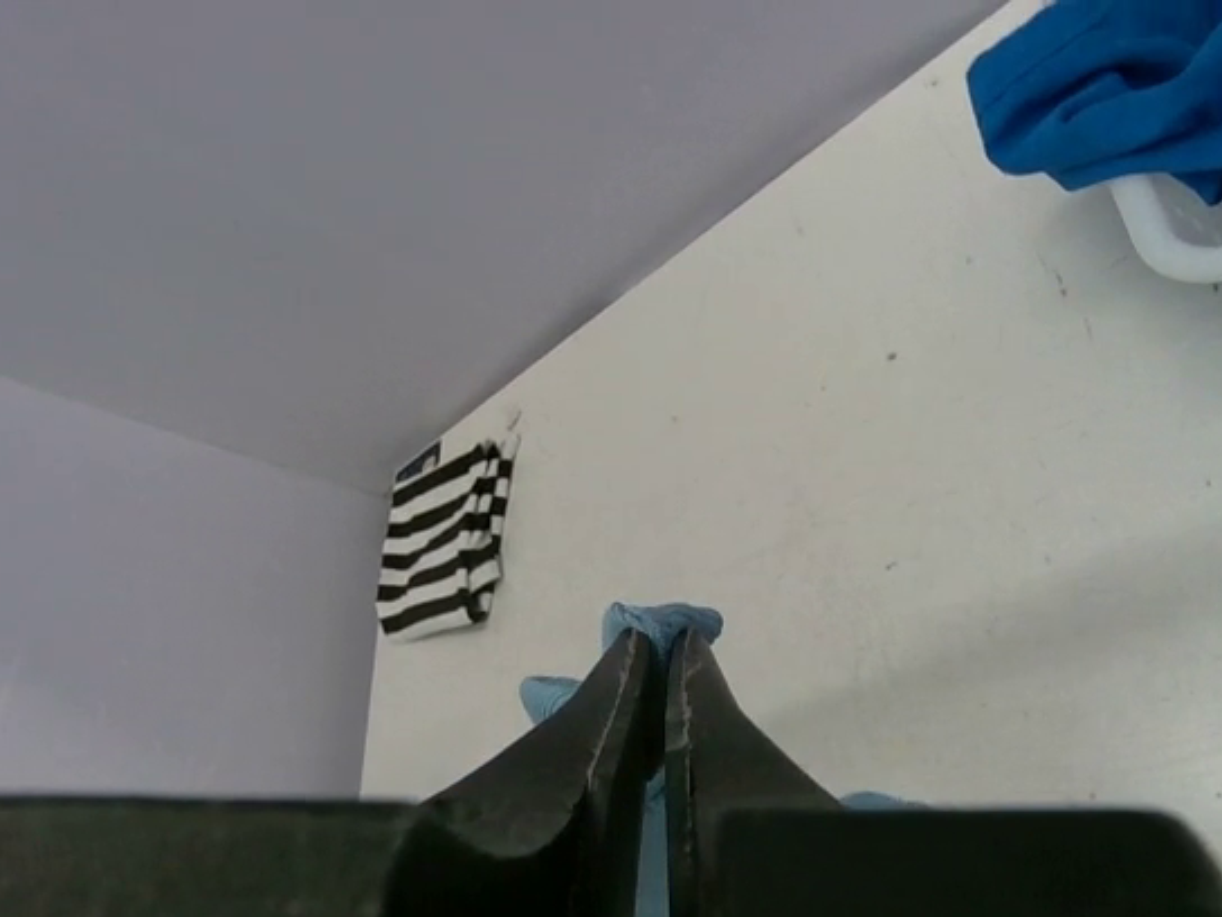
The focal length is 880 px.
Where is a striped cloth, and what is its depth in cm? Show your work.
Location: (448, 495)
Opposite edges: (432, 632), (456, 454)
Size in the image = sqrt((456 - 432)**2 + (632 - 454)**2) = 180 px
Real size ~ 19.3 cm
Depth = focal length * real size / size in the image = 880 * 19.3 / 180 = 94.4 cm
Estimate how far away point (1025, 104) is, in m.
0.389
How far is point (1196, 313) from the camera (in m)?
0.432
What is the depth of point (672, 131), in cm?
67.9
